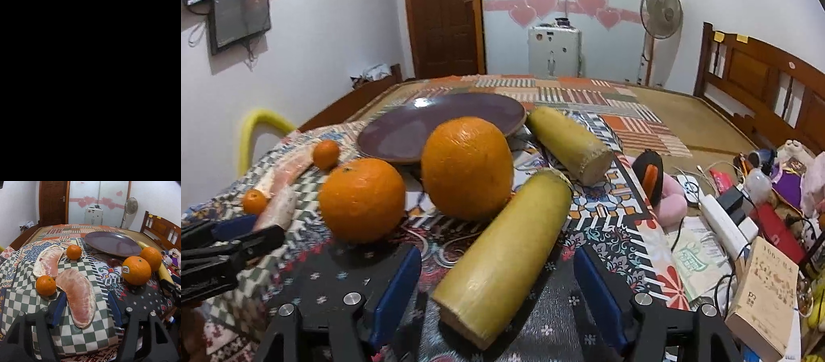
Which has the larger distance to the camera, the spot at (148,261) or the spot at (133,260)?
the spot at (148,261)
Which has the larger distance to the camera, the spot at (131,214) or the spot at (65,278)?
the spot at (131,214)
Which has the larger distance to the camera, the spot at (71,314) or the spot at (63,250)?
the spot at (63,250)
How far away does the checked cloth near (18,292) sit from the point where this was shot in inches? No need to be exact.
4 in
